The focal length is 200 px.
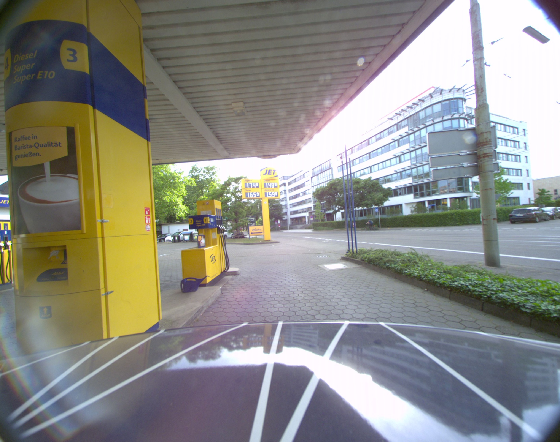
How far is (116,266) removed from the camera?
2160mm

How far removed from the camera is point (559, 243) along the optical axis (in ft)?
31.8

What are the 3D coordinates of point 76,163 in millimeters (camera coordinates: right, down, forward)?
(-1901, -550, 1825)

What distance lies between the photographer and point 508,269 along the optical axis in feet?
20.6

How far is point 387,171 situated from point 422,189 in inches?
305

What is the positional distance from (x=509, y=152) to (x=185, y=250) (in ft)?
213

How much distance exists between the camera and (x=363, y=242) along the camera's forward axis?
1643cm

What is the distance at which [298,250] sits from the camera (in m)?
13.6

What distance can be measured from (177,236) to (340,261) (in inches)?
980

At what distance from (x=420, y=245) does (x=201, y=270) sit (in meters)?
13.1

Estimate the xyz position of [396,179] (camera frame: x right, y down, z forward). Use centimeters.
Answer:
(2301, -880, 3930)

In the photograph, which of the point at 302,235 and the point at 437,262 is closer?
the point at 437,262

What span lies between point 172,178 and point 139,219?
3801 cm

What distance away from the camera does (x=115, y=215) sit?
86.9 inches

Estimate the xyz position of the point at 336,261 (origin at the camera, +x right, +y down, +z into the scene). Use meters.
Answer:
(2.44, 1.73, 8.76)

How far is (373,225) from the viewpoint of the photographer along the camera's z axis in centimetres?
2823

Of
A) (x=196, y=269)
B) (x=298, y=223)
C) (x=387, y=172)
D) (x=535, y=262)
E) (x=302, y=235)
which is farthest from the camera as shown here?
(x=298, y=223)

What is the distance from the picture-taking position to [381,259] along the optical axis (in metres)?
6.23

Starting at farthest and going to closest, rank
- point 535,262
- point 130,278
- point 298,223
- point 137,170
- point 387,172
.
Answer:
point 298,223, point 387,172, point 535,262, point 137,170, point 130,278

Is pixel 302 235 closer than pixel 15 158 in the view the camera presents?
No

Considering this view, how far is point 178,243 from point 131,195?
88.3 feet

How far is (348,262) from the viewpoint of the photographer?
25.6ft

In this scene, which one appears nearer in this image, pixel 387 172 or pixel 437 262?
pixel 437 262
